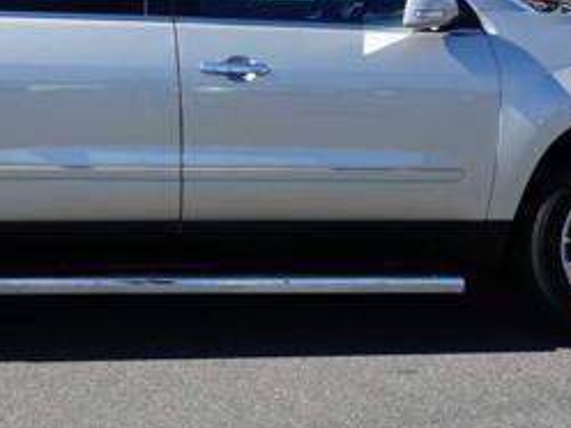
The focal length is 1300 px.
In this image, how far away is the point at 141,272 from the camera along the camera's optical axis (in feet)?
16.7

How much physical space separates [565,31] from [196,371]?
1.98 metres

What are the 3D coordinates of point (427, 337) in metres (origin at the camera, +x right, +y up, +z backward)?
(0.58, -0.51, -5.56)

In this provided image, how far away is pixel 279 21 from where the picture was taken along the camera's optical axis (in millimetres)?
5052

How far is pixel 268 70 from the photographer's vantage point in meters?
4.96

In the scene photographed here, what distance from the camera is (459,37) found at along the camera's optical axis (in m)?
5.13

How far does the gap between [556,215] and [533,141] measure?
319mm

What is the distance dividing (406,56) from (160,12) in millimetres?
972

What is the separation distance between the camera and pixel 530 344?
18.0 feet

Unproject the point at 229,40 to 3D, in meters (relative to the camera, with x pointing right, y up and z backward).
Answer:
(-0.22, 0.67, -4.97)

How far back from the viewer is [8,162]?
4882mm

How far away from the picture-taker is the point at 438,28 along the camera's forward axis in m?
5.09

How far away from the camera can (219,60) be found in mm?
4941

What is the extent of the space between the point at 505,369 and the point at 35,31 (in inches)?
87.8

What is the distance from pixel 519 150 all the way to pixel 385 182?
21.0 inches

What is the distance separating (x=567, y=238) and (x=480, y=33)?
89 centimetres

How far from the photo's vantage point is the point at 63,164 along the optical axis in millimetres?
4913

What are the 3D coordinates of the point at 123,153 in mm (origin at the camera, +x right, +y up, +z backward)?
(-622, 233, -4942)
